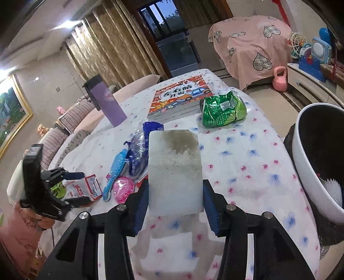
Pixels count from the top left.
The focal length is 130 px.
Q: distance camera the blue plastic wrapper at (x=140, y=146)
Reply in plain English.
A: From where the picture was taken, the blue plastic wrapper at (x=140, y=146) is about 21.7 cm away.
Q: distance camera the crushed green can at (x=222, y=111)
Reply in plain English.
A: From where the picture was taken, the crushed green can at (x=222, y=111) is about 20.9 cm away.
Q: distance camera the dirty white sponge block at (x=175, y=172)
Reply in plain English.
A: From where the picture was taken, the dirty white sponge block at (x=175, y=172) is about 11.2 cm away.
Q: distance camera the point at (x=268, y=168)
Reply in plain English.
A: From where the picture was taken, the point at (x=268, y=168) is about 13.3 cm away.
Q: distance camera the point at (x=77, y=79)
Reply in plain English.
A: From where the picture was taken, the point at (x=77, y=79) is about 205.0 cm away.
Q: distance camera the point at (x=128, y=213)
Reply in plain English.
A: From where the picture was taken, the point at (x=128, y=213) is about 7.3 cm away.
